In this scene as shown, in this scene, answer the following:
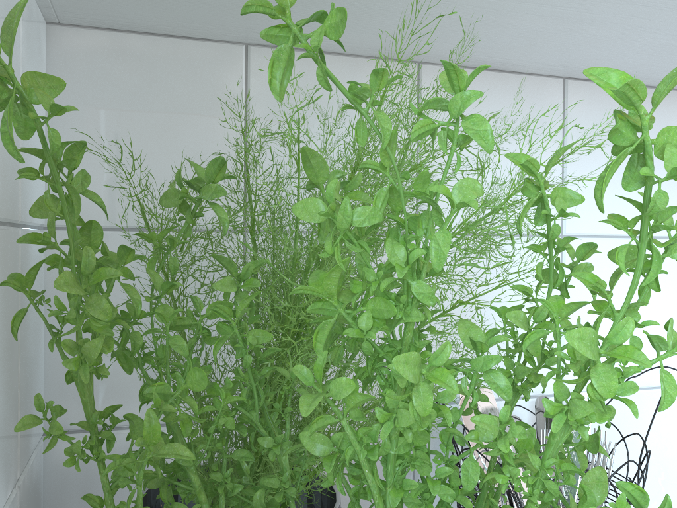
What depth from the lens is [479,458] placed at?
59 centimetres

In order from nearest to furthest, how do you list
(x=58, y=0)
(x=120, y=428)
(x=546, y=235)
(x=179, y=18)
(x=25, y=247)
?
1. (x=546, y=235)
2. (x=25, y=247)
3. (x=58, y=0)
4. (x=179, y=18)
5. (x=120, y=428)

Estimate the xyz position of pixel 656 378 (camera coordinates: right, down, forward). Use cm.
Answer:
(42, 16, 73)

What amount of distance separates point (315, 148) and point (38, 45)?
264 mm

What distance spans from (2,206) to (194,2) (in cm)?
23

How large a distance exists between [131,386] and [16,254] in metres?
0.19

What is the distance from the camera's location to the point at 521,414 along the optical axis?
2.21 feet

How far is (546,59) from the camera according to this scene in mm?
622

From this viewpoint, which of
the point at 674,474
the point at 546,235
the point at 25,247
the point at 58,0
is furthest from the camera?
the point at 674,474

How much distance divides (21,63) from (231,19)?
18 cm

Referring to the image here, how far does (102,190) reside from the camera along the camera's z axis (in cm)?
54

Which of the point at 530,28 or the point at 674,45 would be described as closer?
the point at 530,28

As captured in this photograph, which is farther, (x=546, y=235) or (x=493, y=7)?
(x=493, y=7)

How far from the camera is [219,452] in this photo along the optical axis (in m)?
0.44

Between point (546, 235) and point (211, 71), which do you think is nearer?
point (546, 235)

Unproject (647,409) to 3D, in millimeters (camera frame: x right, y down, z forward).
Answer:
(403, 200, 723)

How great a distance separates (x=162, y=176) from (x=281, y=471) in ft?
1.32

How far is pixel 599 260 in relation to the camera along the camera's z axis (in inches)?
27.6

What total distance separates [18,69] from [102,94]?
0.42ft

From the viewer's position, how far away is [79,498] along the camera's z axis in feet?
1.77

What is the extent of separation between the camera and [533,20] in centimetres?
51

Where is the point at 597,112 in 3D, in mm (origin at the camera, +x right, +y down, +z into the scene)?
(330, -160, 697)

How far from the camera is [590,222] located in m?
0.70
